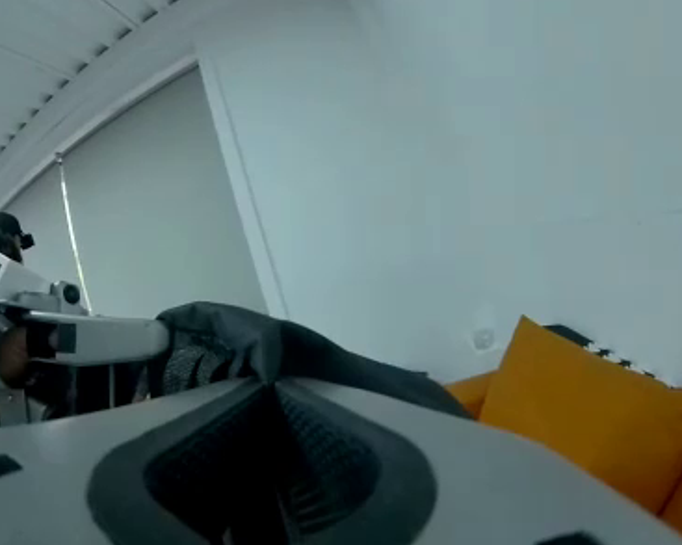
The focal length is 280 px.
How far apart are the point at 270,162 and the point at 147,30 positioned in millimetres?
1354

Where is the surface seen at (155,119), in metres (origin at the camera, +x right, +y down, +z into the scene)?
(-1.204, -0.996, 1.408)

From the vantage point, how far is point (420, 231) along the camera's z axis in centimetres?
132.3

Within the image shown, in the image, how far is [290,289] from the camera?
1399 millimetres

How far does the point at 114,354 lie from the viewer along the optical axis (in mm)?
150

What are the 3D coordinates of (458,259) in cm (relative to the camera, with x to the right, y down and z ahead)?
(54.8, -5.1, 131.8)

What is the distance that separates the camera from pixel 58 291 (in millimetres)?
172

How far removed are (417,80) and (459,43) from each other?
1.367 ft

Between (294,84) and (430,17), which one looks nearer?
(430,17)

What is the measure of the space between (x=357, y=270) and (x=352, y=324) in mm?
268

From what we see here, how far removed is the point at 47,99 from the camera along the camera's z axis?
3.884 ft

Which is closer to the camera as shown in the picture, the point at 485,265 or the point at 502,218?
the point at 502,218

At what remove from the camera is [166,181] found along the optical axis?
1.470m

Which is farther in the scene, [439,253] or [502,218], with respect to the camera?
[439,253]

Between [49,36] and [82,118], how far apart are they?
0.665 meters

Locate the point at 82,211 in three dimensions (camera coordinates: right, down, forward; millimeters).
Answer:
(-1952, -409, 1541)

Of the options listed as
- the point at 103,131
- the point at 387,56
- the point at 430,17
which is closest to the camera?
the point at 430,17

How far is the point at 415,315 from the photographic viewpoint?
4.550 ft

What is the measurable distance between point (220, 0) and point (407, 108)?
4.386ft

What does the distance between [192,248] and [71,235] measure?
48.19 inches

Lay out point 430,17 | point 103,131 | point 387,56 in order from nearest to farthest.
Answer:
point 430,17, point 387,56, point 103,131

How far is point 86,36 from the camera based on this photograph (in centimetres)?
94.4

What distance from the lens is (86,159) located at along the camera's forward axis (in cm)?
147.5
